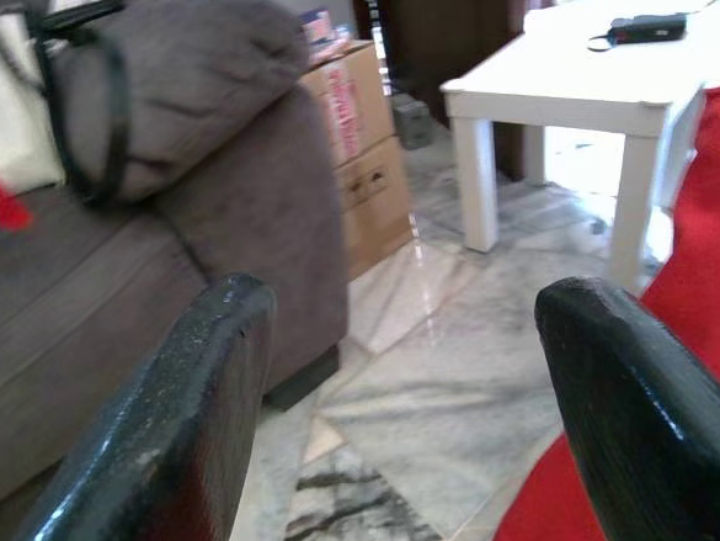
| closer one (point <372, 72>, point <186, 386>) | Point <186, 386> |
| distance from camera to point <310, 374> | 811mm |
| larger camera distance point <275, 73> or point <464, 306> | Point <464, 306> |
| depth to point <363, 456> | 732mm |
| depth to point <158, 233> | 544mm |
